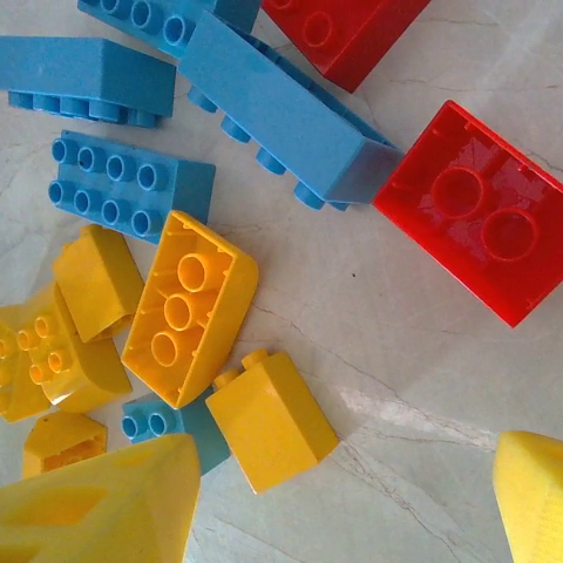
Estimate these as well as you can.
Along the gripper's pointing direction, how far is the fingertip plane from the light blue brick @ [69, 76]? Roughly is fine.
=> It's 10 centimeters.
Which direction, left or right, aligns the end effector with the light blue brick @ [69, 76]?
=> I'm going with left.
